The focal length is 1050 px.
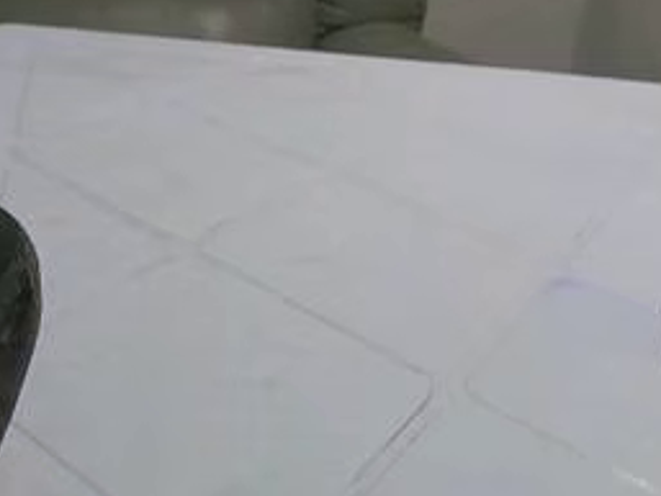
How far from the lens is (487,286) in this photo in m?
0.376

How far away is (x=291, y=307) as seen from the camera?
0.339m

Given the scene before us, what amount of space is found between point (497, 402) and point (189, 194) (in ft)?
0.539

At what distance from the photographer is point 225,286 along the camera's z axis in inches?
13.58

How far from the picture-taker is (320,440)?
0.896ft

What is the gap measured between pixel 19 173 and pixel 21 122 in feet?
0.214

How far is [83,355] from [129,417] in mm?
33

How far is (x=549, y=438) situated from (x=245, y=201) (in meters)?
0.172

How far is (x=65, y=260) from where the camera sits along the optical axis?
345 mm

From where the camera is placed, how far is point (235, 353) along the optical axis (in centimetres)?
30.8

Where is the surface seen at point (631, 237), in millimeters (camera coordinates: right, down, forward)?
(125, -5, 441)

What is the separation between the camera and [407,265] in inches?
15.05

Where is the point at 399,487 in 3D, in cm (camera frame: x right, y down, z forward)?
(1.7, 5.8, 26.1)

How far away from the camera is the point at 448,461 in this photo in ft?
0.898

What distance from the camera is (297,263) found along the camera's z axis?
37.0 centimetres

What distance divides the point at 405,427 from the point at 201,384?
0.056m

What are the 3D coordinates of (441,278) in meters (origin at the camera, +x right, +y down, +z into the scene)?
(0.040, 0.010, 0.378)
